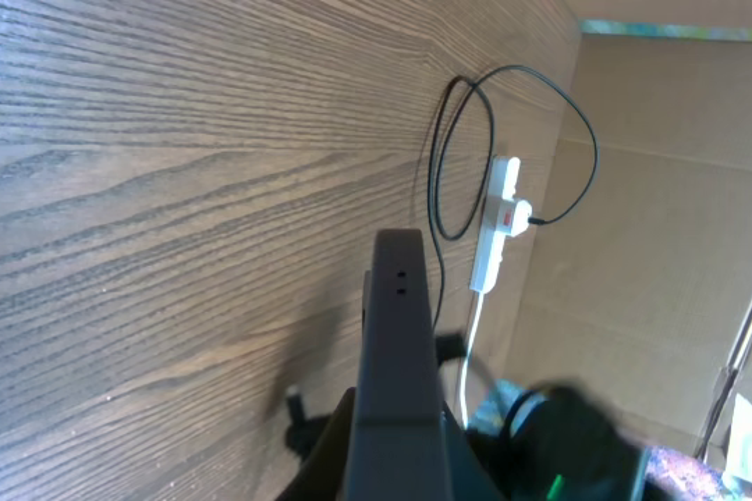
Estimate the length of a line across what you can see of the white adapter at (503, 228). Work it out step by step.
Real size ≈ 19.9 cm
Edge pixels: (494, 284), (516, 157)
Size in the image = √((516 - 494)² + (284 - 157)²) = 129 px
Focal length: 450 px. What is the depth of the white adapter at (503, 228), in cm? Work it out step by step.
Distance = focal length · real size / size in the image = 450 · 19.9 / 129 = 69.4 cm
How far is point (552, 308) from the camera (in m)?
1.047
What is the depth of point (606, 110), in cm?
91.7
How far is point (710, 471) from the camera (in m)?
0.937
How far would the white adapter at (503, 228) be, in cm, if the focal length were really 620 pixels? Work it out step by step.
Distance = focal length · real size / size in the image = 620 · 19.9 / 129 = 95.6 cm
